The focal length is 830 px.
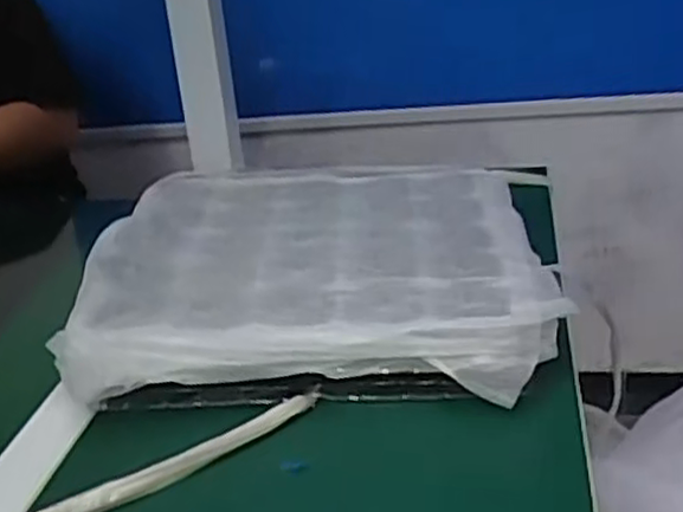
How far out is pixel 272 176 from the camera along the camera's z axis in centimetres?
65.8

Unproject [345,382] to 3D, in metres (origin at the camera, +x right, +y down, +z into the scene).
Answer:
(0.002, 0.074, 0.486)

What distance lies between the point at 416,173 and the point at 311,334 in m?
0.218

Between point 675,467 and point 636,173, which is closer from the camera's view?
point 675,467

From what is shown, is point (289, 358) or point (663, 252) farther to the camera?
point (663, 252)

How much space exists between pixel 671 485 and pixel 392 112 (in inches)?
22.37

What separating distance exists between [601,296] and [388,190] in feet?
2.107

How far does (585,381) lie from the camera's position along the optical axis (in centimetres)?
122.6

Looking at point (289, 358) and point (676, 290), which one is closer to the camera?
point (289, 358)

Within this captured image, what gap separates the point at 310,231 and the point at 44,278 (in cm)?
78.3

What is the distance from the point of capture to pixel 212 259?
0.563m

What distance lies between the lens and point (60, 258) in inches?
48.10

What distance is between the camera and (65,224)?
1.192 m

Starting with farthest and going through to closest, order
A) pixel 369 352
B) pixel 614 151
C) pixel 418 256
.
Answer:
1. pixel 614 151
2. pixel 418 256
3. pixel 369 352

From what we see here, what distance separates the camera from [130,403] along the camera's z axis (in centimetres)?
49.9

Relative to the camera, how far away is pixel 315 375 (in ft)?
1.576

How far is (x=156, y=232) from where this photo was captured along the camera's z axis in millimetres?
593

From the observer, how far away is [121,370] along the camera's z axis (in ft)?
1.534

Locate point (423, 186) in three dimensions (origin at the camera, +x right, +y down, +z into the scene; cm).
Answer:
(6.1, -5.2, 62.3)

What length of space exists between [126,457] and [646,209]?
0.794 m

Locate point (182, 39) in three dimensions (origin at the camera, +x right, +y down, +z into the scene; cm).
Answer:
(-14.0, -19.0, 72.0)

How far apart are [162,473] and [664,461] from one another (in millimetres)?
390

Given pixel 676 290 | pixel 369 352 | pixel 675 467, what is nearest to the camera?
pixel 369 352
